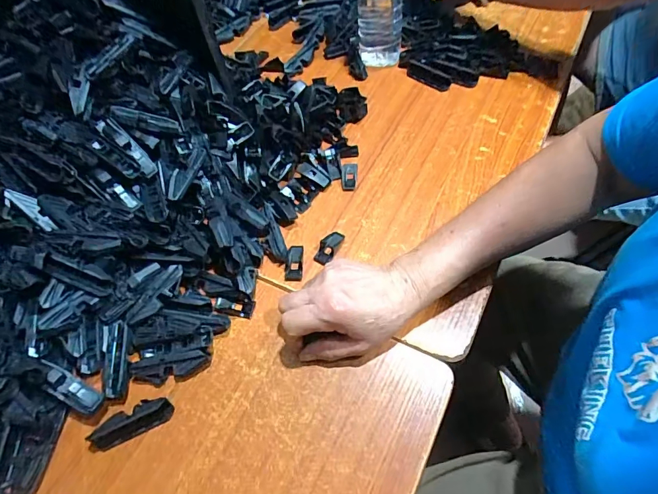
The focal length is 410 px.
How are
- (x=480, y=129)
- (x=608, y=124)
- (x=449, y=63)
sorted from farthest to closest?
(x=449, y=63), (x=480, y=129), (x=608, y=124)

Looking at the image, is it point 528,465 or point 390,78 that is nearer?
point 528,465

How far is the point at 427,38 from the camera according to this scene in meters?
0.65

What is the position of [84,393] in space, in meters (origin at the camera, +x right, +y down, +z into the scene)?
(-0.221, 0.133, 0.370)

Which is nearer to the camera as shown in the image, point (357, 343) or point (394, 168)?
point (357, 343)

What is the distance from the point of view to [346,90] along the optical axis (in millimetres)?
594

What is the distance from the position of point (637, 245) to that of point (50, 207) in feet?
1.69

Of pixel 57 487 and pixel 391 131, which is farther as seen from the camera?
pixel 391 131

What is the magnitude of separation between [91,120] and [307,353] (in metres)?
0.38

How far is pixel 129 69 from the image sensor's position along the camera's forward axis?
0.48 metres

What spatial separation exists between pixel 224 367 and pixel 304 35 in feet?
1.83

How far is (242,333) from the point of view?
41.2cm

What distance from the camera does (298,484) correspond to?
1.103 ft

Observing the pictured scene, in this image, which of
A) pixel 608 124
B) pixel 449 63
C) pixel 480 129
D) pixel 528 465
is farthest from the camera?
pixel 449 63

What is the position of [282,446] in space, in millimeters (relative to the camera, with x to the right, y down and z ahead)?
(-40, 172, 353)

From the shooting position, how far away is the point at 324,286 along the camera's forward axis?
0.36 meters

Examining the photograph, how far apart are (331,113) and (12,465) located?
1.645ft

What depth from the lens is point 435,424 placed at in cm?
34.8

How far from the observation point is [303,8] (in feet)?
2.42

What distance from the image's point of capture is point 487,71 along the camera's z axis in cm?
60.1

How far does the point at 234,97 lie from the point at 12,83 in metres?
0.25

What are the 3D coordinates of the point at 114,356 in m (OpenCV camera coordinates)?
(-0.207, 0.106, 0.395)

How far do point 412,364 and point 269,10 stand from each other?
67.1cm
